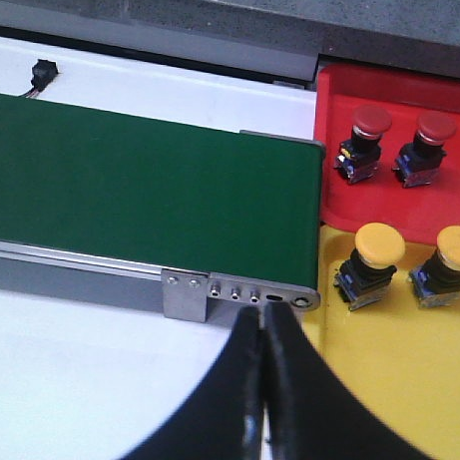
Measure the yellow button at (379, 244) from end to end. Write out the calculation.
True size ≈ 3.6 cm
Opposite edges: (369, 224), (390, 265)
Size in pixels = √((390 - 369)² + (265 - 224)²) = 46 px
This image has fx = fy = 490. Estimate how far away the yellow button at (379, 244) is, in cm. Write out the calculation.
Distance from the camera = focal length · true size / size in pixels = 490 · 3.6 / 46 = 38.3 cm
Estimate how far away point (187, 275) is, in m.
0.343
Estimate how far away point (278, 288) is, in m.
0.341
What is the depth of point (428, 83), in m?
0.574
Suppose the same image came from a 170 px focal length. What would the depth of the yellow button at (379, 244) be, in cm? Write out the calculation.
Distance from the camera = focal length · true size / size in pixels = 170 · 3.6 / 46 = 13.3 cm
